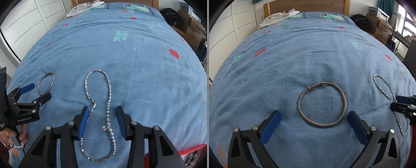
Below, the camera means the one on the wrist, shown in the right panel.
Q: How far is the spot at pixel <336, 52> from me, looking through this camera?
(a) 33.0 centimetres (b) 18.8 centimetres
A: b
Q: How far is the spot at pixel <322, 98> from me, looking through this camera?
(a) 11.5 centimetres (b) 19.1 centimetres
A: a
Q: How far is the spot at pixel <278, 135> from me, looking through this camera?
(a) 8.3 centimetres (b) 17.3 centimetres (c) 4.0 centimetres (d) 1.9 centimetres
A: a
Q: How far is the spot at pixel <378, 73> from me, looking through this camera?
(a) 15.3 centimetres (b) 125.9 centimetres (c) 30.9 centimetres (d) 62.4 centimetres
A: a
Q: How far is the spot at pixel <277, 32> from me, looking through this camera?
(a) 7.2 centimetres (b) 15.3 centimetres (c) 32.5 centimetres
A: c
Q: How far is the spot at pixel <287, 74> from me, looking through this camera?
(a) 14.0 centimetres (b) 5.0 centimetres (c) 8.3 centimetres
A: a
